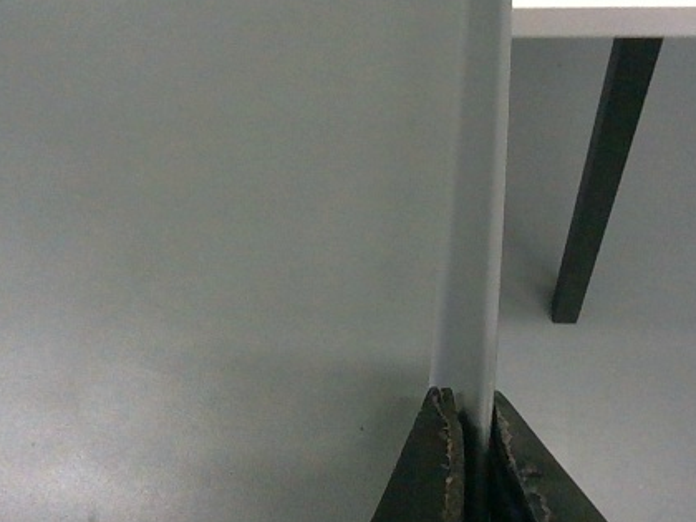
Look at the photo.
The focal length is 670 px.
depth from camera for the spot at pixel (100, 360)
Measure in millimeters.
It's about 118 mm away.
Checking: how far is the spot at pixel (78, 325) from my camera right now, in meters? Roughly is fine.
It's roughly 0.12 m from the lens.
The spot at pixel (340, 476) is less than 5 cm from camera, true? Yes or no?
no
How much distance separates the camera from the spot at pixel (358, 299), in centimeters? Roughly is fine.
Around 12 cm.
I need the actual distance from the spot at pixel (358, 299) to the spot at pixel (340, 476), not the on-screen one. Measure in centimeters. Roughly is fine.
About 3 cm apart.
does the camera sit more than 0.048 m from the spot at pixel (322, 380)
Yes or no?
yes
